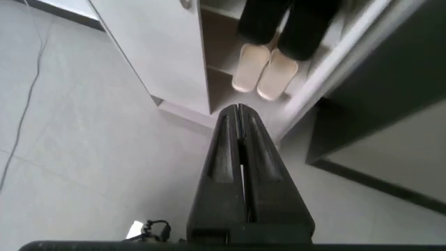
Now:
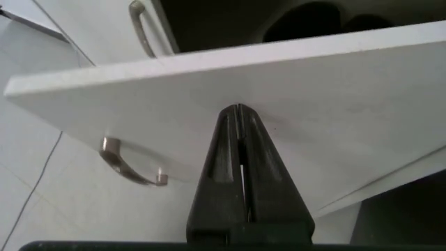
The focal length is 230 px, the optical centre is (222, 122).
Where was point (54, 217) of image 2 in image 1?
[42, 176]
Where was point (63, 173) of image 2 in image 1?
[42, 136]
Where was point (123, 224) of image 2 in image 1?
[116, 172]
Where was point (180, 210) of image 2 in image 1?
[168, 154]
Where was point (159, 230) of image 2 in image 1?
[152, 172]
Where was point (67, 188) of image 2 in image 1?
[50, 149]
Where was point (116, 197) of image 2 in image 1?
[104, 151]
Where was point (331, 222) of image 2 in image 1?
[292, 147]
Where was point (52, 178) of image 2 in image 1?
[31, 141]
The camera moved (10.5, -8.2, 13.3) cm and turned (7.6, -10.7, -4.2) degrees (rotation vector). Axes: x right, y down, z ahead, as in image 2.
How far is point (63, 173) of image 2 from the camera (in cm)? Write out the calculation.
Match in image 1: (42, 136)
Lens distortion: small
Corrected for the turn = (42, 136) rotated by (-7.6, 10.7, 4.2) degrees = (100, 153)
Parallax in x = 100 - 63 = 37 px
Pixels from centre = 100 - 222 = -122 px
Depth = (focal length · move right - pixels from centre · move ahead) / parallax = (230 · 10.5 - (-122) · 13.3) / 37 = (2415 - (-1622.6)) / 37 = 4037.6 / 37 = 109.1 cm
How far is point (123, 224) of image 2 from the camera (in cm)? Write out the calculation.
Match in image 1: (116, 172)
Lens distortion: small
Corrected for the turn = (116, 172) rotated by (-7.6, 10.7, 4.2) degrees = (158, 194)
Parallax in x = 158 - 123 = 35 px
Pixels from centre = 158 - 222 = -64 px
Depth = (focal length · move right - pixels from centre · move ahead) / parallax = (230 · 10.5 - (-64) · 13.3) / 35 = (2415 - (-851.2)) / 35 = 3266.2 / 35 = 93.3 cm
